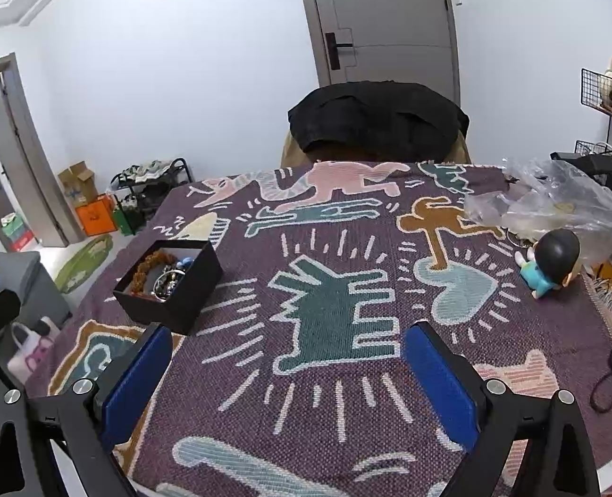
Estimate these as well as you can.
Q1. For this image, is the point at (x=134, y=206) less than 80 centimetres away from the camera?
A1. no

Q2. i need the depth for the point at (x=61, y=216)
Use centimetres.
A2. approx. 204.0 centimetres

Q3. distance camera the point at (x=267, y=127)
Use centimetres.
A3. approx. 172.8 centimetres

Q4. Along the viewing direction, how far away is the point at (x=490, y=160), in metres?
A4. approx. 1.249 metres

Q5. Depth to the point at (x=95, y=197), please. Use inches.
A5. approx. 82.0 inches

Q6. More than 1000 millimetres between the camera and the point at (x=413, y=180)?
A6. no

